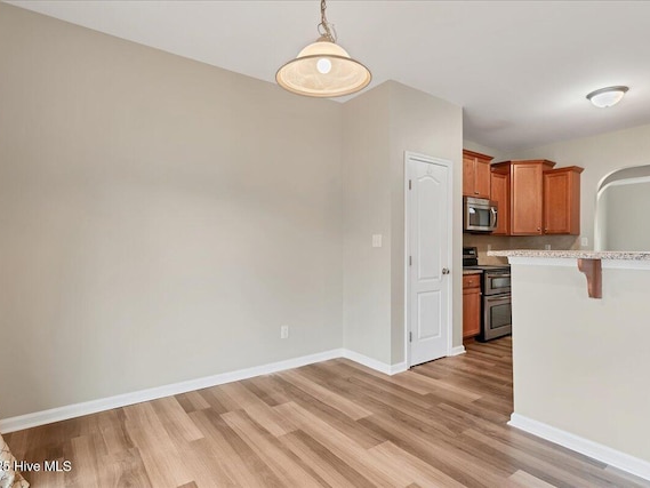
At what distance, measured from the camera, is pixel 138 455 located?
2146 millimetres

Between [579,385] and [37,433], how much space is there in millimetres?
3447

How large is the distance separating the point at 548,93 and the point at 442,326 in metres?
2.73

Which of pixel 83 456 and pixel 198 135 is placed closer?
pixel 83 456

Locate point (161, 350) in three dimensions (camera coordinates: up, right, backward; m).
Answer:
(-0.87, -1.33, -2.97)

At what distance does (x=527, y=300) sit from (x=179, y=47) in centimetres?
327

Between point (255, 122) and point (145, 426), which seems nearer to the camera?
point (145, 426)

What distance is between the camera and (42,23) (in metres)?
2.56

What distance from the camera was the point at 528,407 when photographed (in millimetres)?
2395

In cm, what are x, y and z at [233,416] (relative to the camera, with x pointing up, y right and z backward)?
(-124, -66, -262)

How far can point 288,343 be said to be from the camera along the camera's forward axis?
3.64 meters

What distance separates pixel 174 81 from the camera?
305 cm

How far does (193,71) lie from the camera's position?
314 cm

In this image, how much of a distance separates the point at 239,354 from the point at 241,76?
8.48 ft

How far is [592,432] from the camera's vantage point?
209 centimetres

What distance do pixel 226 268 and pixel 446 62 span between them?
267 centimetres

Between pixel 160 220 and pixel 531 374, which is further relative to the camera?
pixel 160 220

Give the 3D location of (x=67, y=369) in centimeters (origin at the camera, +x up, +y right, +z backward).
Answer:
(-89, -182, -260)

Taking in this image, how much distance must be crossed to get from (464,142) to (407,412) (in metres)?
4.32

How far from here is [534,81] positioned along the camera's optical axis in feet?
11.6

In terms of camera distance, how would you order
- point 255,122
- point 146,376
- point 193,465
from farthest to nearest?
point 255,122
point 146,376
point 193,465

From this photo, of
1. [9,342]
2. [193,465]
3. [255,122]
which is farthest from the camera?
[255,122]

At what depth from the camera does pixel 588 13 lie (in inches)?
97.5
